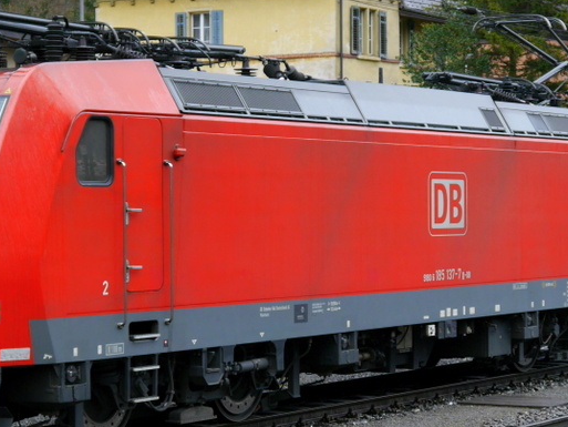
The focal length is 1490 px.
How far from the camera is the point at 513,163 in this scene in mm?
18044

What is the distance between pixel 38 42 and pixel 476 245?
6903 mm

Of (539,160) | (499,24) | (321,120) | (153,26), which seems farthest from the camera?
(153,26)

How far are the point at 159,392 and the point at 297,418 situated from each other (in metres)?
2.03

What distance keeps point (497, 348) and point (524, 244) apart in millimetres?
1307

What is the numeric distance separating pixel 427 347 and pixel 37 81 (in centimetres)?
729

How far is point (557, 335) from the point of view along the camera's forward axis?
1991 cm

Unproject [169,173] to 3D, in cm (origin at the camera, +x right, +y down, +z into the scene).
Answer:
(-97, -34, 1266)

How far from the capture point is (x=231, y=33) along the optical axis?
44.1m

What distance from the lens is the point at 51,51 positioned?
483 inches

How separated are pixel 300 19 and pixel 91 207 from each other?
105 feet

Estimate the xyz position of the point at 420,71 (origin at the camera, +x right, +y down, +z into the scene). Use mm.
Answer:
(3183, -3323, 35043)

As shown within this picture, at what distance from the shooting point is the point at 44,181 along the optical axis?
37.3 feet

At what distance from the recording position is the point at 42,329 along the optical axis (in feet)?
37.1

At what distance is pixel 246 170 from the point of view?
13.6 meters

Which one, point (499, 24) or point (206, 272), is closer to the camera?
point (206, 272)

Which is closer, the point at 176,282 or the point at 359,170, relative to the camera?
the point at 176,282

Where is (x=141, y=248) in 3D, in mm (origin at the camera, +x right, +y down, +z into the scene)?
(-1191, 296, 12352)

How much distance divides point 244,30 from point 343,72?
3458 mm

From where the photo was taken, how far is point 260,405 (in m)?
15.2

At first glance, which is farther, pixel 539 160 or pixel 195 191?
pixel 539 160

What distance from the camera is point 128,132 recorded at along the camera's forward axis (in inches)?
481

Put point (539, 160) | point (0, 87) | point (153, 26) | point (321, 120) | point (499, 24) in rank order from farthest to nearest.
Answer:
1. point (153, 26)
2. point (499, 24)
3. point (539, 160)
4. point (321, 120)
5. point (0, 87)
